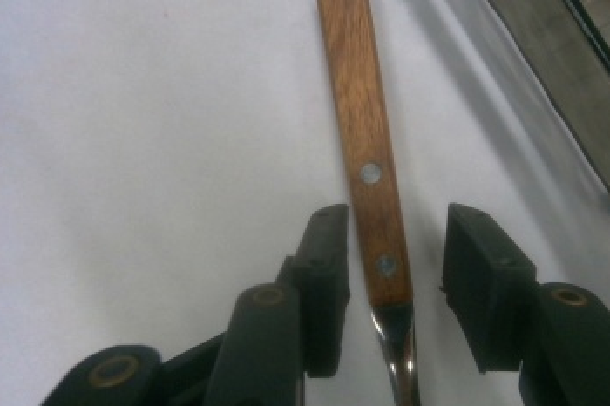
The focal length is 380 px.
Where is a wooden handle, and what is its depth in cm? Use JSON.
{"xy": [380, 222], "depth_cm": 9.4}
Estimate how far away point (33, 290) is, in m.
0.12
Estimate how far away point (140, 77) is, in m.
0.13
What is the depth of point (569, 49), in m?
0.10
